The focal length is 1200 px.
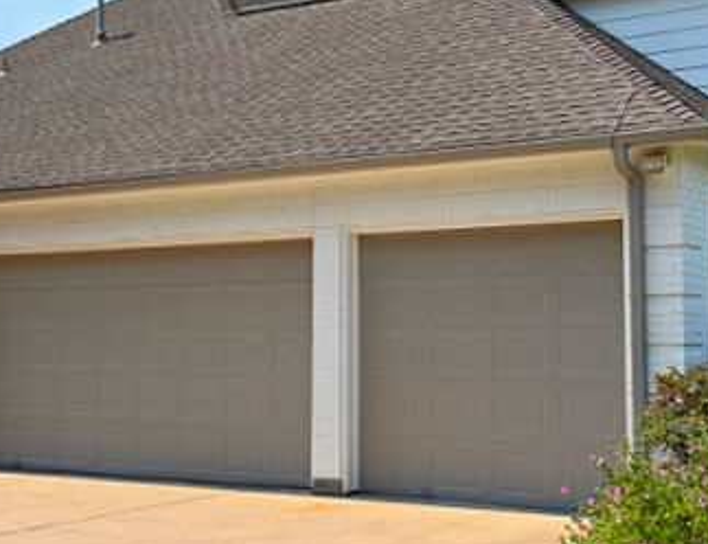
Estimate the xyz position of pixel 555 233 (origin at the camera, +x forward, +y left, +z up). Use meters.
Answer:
(10.93, -1.84, 0.35)

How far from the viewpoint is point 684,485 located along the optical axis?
727 cm

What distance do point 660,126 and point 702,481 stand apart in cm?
366

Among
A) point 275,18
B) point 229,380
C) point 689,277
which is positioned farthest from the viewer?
point 275,18

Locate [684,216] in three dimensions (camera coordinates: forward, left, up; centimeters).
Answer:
(1019, -281, 48)

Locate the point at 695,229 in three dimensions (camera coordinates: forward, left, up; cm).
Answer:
(1042, -297, 38)

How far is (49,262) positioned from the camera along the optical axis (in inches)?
565

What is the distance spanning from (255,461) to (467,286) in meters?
3.02

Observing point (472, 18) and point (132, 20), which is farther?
point (132, 20)

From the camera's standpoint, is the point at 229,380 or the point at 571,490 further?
the point at 229,380

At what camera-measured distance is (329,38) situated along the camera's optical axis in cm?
1493

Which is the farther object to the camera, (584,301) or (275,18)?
(275,18)

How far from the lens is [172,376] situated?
13159 millimetres

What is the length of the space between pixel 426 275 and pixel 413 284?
16cm

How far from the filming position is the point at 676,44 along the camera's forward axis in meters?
13.4

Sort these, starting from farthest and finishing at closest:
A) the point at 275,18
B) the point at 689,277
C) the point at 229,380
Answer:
the point at 275,18 > the point at 229,380 > the point at 689,277

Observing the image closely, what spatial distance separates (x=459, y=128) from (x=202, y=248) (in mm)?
3431

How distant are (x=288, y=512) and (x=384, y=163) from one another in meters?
3.26

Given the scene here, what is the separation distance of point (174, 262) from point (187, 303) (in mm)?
511

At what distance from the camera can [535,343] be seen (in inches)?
430

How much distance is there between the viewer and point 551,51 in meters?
12.1

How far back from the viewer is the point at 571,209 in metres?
10.6

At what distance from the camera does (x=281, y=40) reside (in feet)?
50.9
